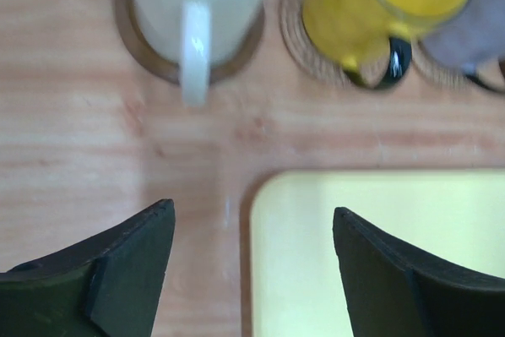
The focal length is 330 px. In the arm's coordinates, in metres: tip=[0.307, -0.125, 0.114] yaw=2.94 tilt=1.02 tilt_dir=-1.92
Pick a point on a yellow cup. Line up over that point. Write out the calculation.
Yellow cup: pixel (362, 11)
Going straight down, the gripper lands at: (221, 211)
Offset right in the picture ≈ 0.069 m
Offset up in the picture ≈ 0.122 m
Picture right, in the arm's axes = (cos(yaw), sin(yaw)) = (cos(2.94), sin(2.94)) = (-0.980, 0.200)
Picture up, in the arm's axes = (-sin(yaw), cos(yaw)) = (-0.200, -0.980)
Move = offset right * picture right + offset up * picture up = 0.069 * (-0.980, 0.200) + 0.122 * (-0.200, -0.980) = (-0.092, -0.106) m
New position = tip + move = (0.307, -0.125) + (-0.092, -0.106) = (0.215, -0.231) m
Length of the move = sqrt((-0.092)^2 + (-0.106)^2) = 0.140 m
Lined up before moving (within 0.02 m)? 0.140 >= 0.02, so no
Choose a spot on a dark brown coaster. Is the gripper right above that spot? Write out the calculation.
Dark brown coaster: pixel (141, 50)
Going straight down, the gripper lands at: (221, 211)
Offset right in the picture ≈ -0.064 m
Offset up in the picture ≈ 0.113 m
Picture right, in the arm's axes = (cos(yaw), sin(yaw)) = (cos(2.94), sin(2.94)) = (-0.980, 0.200)
Picture up, in the arm's axes = (-sin(yaw), cos(yaw)) = (-0.200, -0.980)
Move = offset right * picture right + offset up * picture up = -0.064 * (-0.980, 0.200) + 0.113 * (-0.200, -0.980) = (0.040, -0.124) m
New position = tip + move = (0.307, -0.125) + (0.040, -0.124) = (0.347, -0.249) m
Length of the move = sqrt(0.040^2 + (-0.124)^2) = 0.130 m
Lined up (within 0.02 m)? 0.130 >= 0.02, so no
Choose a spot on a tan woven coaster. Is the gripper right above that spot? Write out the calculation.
Tan woven coaster: pixel (313, 62)
Going straight down, the gripper lands at: (221, 211)
Offset right in the picture ≈ 0.069 m
Offset up in the picture ≈ 0.122 m
Picture right, in the arm's axes = (cos(yaw), sin(yaw)) = (cos(2.94), sin(2.94)) = (-0.980, 0.200)
Picture up, in the arm's axes = (-sin(yaw), cos(yaw)) = (-0.200, -0.980)
Move = offset right * picture right + offset up * picture up = 0.069 * (-0.980, 0.200) + 0.122 * (-0.200, -0.980) = (-0.092, -0.106) m
New position = tip + move = (0.307, -0.125) + (-0.092, -0.106) = (0.215, -0.231) m
Length of the move = sqrt((-0.092)^2 + (-0.106)^2) = 0.140 m
Lined up (within 0.02 m)? 0.140 >= 0.02, so no
